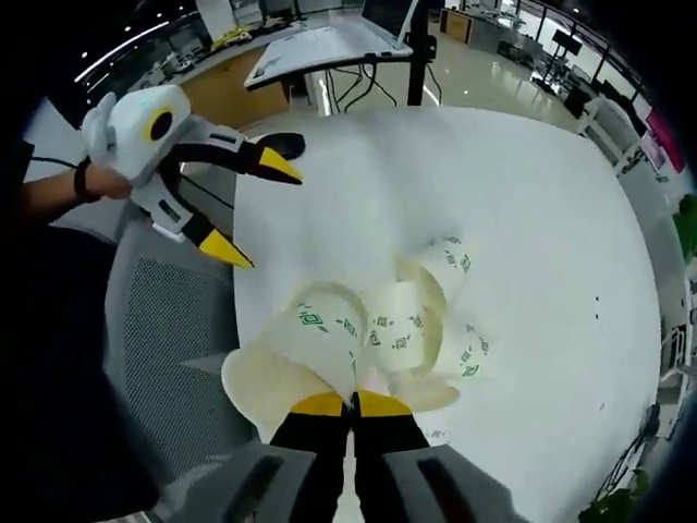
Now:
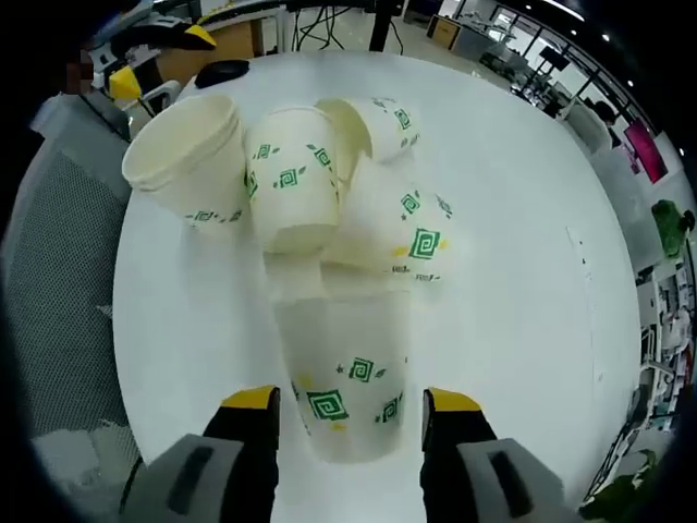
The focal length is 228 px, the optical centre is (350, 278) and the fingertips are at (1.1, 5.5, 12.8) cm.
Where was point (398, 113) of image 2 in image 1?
[462, 261]
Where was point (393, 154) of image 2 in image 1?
[458, 288]
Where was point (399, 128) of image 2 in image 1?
[462, 272]
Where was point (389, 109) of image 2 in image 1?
[457, 260]
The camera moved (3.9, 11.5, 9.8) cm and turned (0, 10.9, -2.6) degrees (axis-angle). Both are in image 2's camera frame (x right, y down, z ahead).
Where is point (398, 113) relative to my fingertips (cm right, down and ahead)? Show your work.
In image 1: (462, 261)
Lens distortion: too large to triangulate
Depth ≈ 14.0 cm
Right of the camera ≈ 3.7 cm
Down from the camera ≈ -12.7 cm
Offset = (right, down, depth) − fingertips = (3.7, -12.7, 14.0) − (1.1, 5.5, 12.8) = (2.6, -18.2, 1.2) cm
Between the fingers? no
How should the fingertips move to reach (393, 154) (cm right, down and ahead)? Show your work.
In image 1: (458, 288)
Lens distortion: too large to triangulate
Depth ≈ 15.3 cm
Right of the camera ≈ 3.3 cm
Down from the camera ≈ -9.4 cm
Offset = (right, down, depth) − fingertips = (3.3, -9.4, 15.3) − (1.1, 5.5, 12.8) = (2.2, -14.9, 2.5) cm
Between the fingers? no
